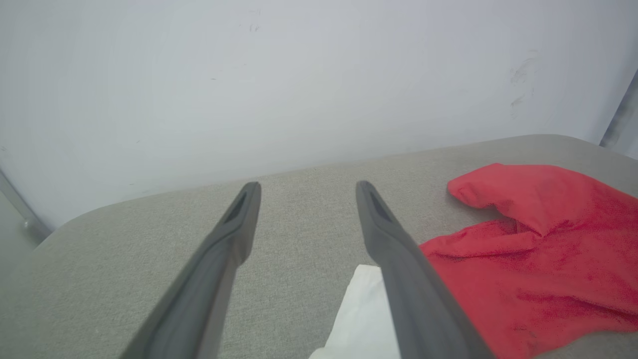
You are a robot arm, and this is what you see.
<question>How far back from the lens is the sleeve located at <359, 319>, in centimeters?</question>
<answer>21.7 cm</answer>
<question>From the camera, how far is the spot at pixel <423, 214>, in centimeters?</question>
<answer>32.6 cm</answer>
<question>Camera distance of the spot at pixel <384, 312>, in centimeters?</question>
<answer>22.1 cm</answer>
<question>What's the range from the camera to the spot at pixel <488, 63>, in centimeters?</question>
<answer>64.2 cm</answer>
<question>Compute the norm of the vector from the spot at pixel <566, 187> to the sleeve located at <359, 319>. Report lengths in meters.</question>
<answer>0.284 m</answer>
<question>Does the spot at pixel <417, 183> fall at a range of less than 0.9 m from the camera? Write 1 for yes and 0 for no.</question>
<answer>1</answer>
